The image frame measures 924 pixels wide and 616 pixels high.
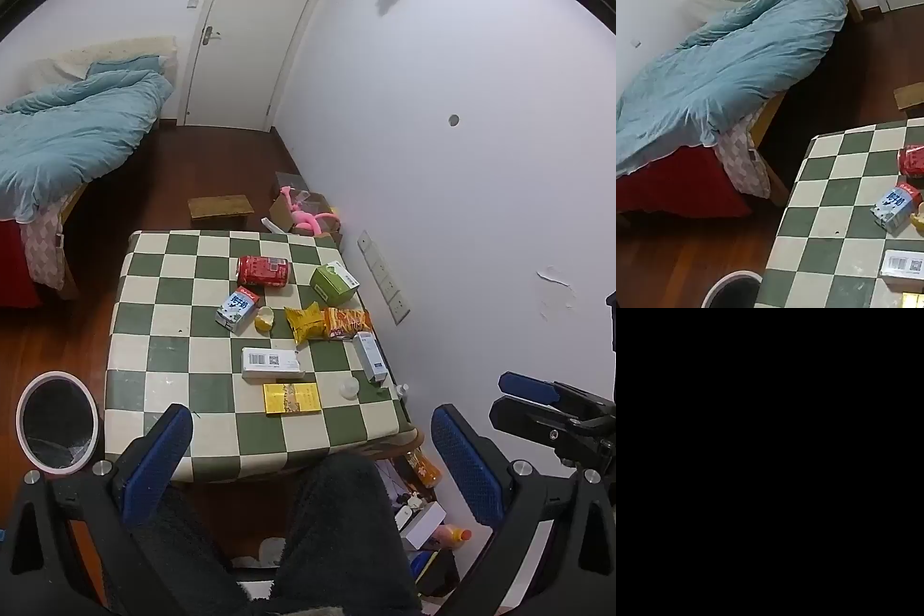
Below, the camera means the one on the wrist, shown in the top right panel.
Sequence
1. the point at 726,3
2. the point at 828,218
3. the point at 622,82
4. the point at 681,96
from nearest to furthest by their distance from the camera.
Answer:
the point at 828,218, the point at 681,96, the point at 622,82, the point at 726,3

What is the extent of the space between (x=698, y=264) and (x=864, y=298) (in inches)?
43.56

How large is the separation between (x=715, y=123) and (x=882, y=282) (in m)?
0.716

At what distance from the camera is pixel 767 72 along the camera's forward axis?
1.172 m

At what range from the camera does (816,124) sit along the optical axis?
1702 millimetres

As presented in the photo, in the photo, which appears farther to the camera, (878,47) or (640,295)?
(878,47)

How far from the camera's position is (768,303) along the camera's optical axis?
1.809ft

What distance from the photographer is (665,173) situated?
1.361 meters

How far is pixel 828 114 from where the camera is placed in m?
1.715

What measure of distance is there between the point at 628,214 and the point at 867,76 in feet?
5.962

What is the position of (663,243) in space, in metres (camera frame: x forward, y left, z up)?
(1.700, 0.599, -0.460)

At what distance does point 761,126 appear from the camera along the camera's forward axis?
124.9cm

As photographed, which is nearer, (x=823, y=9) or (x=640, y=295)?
(x=640, y=295)

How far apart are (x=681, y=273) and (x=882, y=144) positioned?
3.785 ft

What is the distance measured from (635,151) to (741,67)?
553 mm

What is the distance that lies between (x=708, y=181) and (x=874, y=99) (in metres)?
0.923

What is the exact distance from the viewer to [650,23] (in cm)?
270.5

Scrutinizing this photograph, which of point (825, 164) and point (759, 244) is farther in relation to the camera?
point (759, 244)

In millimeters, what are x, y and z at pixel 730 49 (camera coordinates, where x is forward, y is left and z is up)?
(1640, 213, 545)

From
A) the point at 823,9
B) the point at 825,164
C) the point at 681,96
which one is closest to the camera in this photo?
the point at 825,164

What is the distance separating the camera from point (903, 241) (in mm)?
494

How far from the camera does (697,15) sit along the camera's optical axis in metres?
2.985

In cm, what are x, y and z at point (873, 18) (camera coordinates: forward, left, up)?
(256.6, -80.7, 121.3)
